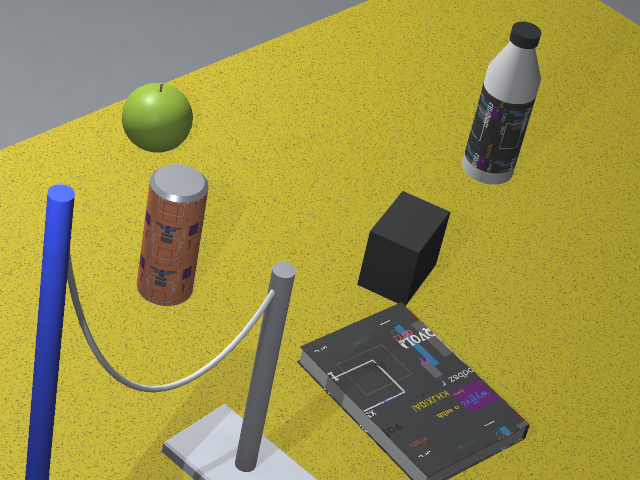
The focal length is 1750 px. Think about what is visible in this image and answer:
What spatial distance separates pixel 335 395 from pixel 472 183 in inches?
14.64

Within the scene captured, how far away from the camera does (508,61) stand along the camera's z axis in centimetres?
176.7

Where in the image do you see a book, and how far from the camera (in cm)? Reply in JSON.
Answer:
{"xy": [412, 394], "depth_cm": 156.6}

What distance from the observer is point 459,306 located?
1696 millimetres

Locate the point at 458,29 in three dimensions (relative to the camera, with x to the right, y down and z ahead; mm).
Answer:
(164, -250, 2070)

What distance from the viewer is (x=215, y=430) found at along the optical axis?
1501 millimetres

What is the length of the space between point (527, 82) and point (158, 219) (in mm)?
436

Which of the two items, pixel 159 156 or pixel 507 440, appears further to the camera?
pixel 159 156

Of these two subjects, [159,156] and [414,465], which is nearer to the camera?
[414,465]

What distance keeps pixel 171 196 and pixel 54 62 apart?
2.013 meters

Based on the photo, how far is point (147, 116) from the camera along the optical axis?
1.754m

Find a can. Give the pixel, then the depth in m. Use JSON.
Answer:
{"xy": [172, 234], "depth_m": 1.567}

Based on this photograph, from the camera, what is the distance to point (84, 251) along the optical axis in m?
1.669

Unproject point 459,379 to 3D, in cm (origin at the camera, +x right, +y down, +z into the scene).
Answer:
(12.7, 12.7, 159.0)

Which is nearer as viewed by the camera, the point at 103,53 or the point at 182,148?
the point at 182,148

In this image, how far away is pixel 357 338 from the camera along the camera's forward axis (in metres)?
1.609

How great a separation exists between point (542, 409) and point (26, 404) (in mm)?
469

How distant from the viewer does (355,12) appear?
2061 millimetres

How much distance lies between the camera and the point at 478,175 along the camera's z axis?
72.75 inches
